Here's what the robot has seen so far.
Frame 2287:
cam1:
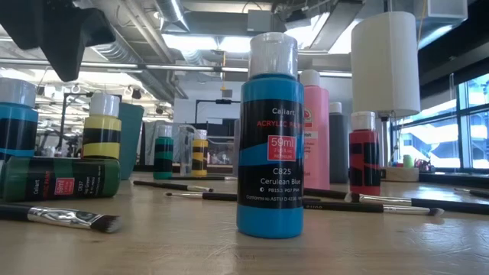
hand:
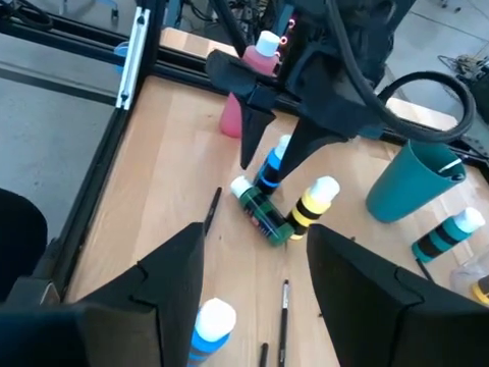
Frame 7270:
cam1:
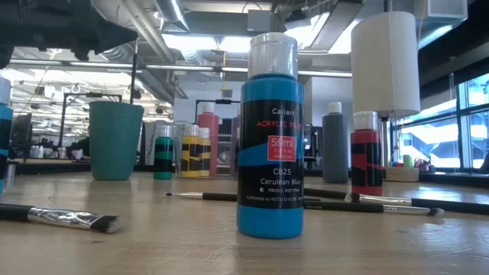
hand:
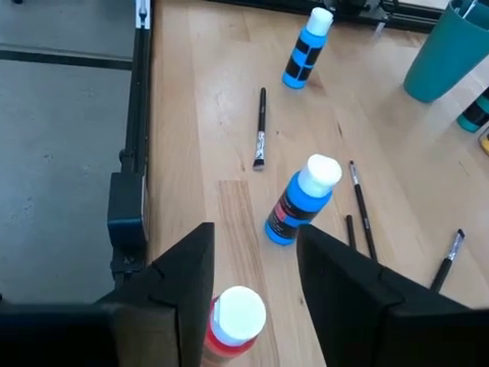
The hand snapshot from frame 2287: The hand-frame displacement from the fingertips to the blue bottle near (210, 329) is two centimetres left, thirteen centimetres down and nine centimetres forward.
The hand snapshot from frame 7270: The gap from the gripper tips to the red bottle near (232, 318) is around eight centimetres.
